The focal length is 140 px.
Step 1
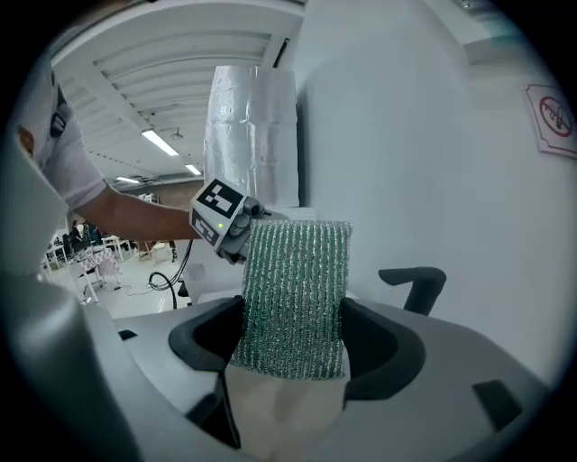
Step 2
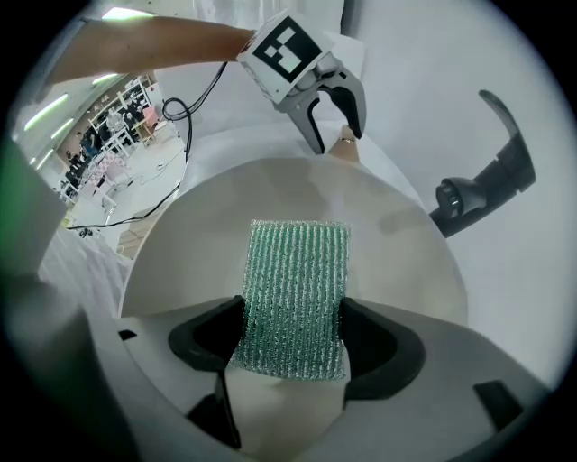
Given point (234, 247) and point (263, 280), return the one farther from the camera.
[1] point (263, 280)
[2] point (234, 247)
2
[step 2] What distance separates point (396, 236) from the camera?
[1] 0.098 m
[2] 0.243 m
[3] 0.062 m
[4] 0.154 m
4
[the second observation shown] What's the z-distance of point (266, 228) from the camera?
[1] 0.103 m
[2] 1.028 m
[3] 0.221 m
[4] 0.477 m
1
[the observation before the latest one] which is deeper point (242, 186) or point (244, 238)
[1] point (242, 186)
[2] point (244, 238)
1
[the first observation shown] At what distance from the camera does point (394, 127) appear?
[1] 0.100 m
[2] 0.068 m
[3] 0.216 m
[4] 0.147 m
3
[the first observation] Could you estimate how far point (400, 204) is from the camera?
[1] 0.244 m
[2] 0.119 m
1
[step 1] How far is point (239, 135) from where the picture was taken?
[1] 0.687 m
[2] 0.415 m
2
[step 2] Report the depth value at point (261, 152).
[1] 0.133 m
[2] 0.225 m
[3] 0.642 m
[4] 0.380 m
2
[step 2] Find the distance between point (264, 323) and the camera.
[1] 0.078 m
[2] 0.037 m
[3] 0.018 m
1
